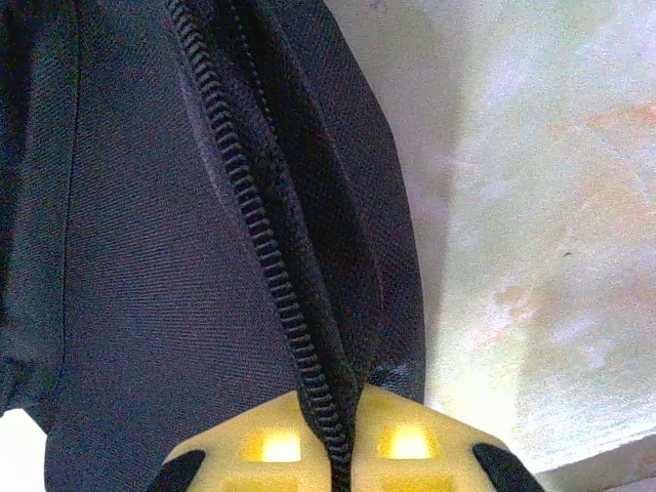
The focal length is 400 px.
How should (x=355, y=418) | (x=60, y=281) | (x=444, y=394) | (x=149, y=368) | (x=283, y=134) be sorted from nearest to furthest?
(x=355, y=418), (x=283, y=134), (x=444, y=394), (x=149, y=368), (x=60, y=281)

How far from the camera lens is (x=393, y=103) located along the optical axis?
4.31 inches

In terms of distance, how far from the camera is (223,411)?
16.5 cm

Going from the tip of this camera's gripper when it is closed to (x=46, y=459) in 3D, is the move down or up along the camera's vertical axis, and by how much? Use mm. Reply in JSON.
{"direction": "down", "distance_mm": 102}

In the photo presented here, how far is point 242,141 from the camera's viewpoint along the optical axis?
0.076m

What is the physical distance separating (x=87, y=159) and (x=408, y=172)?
0.507ft

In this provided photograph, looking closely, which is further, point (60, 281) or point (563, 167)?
point (60, 281)

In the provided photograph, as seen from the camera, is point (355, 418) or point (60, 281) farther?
point (60, 281)

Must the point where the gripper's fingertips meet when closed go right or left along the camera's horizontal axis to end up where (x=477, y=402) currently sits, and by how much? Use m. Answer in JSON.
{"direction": "right", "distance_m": 0.041}

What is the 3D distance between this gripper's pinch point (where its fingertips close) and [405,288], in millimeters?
37

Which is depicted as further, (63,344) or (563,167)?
(63,344)

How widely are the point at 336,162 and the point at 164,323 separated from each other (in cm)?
12.1

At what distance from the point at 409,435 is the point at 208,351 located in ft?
0.371

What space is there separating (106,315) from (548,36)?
21.4cm

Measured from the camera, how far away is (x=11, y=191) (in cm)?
20.8

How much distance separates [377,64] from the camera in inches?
4.31

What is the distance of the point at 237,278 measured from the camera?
0.149 m

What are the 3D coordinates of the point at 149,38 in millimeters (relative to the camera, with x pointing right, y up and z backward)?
(-69, 79, -149)

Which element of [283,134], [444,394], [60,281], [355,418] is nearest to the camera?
[355,418]

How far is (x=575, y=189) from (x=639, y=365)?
43mm

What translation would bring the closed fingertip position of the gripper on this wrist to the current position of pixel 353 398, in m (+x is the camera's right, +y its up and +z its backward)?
(0.003, 0.007, 0.014)

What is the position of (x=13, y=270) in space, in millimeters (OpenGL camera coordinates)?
(-181, -13, -225)

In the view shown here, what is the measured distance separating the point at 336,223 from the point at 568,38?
0.065 metres

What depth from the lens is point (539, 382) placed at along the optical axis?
104 mm

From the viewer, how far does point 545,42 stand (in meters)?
0.087

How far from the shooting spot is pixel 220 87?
76 millimetres

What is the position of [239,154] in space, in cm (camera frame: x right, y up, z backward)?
(-1.7, 1.7, -7.5)
